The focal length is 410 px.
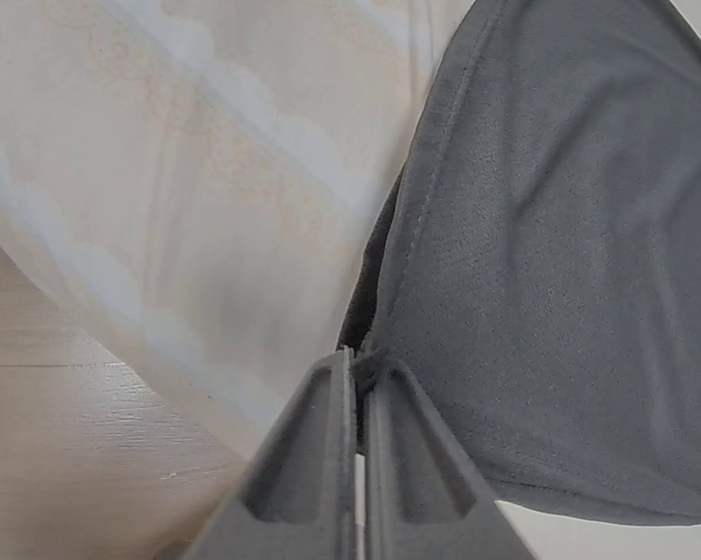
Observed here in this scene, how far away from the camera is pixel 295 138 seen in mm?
132

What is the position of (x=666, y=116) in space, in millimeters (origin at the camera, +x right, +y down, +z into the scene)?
(227, -102, 231)

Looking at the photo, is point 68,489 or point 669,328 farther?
point 68,489

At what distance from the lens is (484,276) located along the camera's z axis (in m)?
0.14

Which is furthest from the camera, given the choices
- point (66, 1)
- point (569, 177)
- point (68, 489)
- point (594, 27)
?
point (68, 489)

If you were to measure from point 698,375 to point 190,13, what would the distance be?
12.00 inches

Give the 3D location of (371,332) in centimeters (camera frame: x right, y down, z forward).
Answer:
(0.6, 1.6, 12.6)

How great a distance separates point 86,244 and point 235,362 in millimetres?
57

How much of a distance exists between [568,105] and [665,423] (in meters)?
0.17

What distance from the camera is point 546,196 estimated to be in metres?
0.16

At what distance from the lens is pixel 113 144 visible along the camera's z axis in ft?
0.37

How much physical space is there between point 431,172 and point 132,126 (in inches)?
3.99

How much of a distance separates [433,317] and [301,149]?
71mm

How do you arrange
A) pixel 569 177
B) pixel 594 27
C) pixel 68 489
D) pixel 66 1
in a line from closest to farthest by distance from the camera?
pixel 66 1 → pixel 569 177 → pixel 594 27 → pixel 68 489

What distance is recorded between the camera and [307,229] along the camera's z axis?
0.13 meters

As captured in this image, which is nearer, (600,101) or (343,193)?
(343,193)

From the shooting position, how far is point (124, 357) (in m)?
0.13

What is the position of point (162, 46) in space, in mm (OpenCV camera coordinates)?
(-65, -75, 116)

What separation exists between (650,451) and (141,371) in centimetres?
21.7

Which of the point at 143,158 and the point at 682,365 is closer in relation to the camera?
the point at 143,158

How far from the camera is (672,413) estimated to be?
0.18m

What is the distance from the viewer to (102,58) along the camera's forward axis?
0.11 meters

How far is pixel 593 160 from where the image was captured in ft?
0.59
